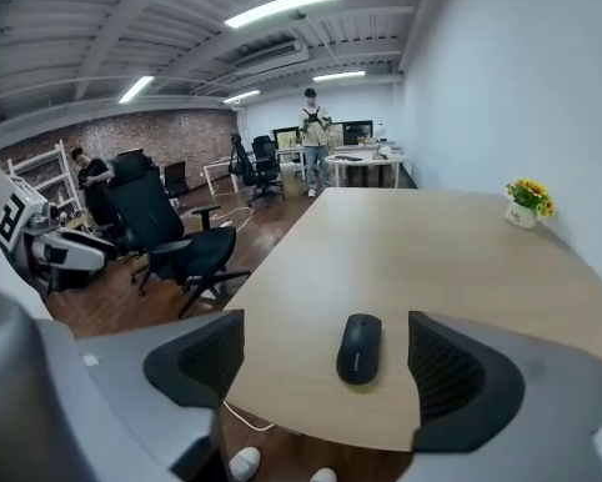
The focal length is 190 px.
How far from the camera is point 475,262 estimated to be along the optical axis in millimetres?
356

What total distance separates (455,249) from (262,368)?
534mm

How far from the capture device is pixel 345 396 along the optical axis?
219 mm

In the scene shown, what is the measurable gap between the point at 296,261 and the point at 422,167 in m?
2.984

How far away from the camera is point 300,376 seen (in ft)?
0.842

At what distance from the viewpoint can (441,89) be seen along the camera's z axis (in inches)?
52.35

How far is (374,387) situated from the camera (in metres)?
0.218

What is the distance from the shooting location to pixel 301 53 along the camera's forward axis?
2.756 meters

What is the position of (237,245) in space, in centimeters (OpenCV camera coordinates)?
(-75.5, 5.7, 224.7)

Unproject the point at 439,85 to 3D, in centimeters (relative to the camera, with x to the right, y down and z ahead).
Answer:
(150.9, -175.7, 137.1)

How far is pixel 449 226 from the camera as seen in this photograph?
1.690 ft

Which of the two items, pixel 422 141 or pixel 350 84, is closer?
pixel 422 141

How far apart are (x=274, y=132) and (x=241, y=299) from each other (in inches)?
265.52

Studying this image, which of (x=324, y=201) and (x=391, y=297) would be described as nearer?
(x=391, y=297)

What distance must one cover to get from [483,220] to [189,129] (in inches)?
268.73

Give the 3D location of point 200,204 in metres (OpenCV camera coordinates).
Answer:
(-2.283, -0.795, 4.045)

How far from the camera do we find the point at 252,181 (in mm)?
3062

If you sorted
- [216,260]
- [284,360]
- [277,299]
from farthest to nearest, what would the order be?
1. [216,260]
2. [277,299]
3. [284,360]

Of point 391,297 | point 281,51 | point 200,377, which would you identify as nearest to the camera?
point 200,377

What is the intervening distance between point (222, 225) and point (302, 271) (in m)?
2.675

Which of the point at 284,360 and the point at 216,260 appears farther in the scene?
the point at 216,260

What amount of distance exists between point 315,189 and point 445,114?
2.401 metres

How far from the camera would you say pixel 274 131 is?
19.323ft
